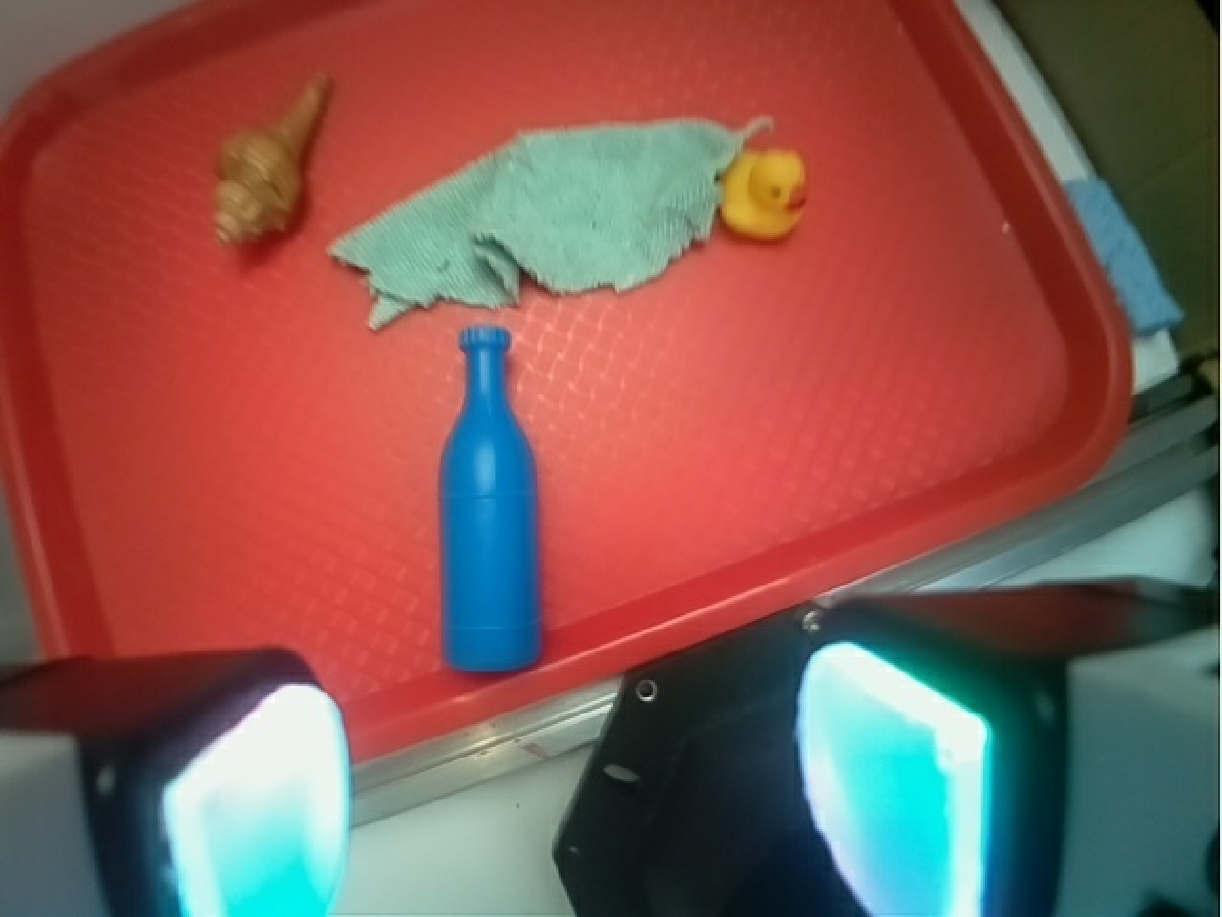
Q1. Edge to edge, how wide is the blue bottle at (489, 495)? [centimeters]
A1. Just about 2.9 cm.

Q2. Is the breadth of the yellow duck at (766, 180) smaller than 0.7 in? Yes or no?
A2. No.

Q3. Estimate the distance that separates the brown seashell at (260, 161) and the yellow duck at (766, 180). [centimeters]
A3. About 17.7 cm, straight-line.

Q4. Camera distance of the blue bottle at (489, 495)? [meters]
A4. 0.195 m.

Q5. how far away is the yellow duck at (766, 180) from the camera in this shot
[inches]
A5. That's 8.4 in.

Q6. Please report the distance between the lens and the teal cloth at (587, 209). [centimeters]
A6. About 22.9 cm from the camera.

